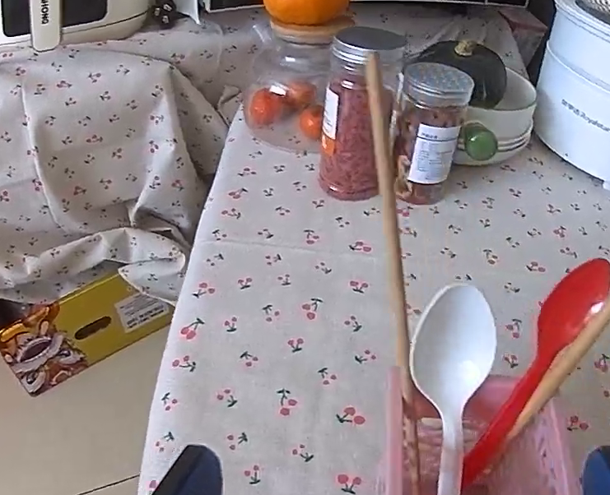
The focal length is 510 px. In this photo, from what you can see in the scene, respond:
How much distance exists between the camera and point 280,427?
0.946ft

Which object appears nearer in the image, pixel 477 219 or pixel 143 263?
pixel 477 219

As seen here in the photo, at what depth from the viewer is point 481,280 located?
380mm

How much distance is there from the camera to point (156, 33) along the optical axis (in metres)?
0.545

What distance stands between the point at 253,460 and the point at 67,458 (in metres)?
0.446

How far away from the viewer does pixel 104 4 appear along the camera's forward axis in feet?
1.643

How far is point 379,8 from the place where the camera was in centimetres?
61.0

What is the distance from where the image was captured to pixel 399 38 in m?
0.378

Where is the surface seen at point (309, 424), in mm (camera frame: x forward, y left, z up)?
(289, -1, -105)

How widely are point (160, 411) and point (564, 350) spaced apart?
0.235m

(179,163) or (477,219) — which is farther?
(179,163)

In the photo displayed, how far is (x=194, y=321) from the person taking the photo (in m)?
0.347

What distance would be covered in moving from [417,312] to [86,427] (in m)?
0.499

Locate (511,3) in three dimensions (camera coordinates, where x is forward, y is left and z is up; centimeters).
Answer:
(61.4, -27.0, 35.5)

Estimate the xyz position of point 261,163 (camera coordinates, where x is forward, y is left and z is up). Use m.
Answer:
(0.491, 0.044, 0.082)

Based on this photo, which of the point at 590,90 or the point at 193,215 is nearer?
the point at 590,90

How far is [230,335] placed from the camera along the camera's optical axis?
339 mm

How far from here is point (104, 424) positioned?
617 millimetres

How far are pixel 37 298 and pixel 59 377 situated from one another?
0.125 metres

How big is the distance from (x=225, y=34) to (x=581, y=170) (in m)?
0.441

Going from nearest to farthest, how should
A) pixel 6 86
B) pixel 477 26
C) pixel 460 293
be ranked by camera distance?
pixel 460 293 → pixel 6 86 → pixel 477 26

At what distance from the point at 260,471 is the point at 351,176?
259mm

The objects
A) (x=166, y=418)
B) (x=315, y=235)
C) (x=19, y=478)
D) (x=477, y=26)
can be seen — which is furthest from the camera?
(x=477, y=26)
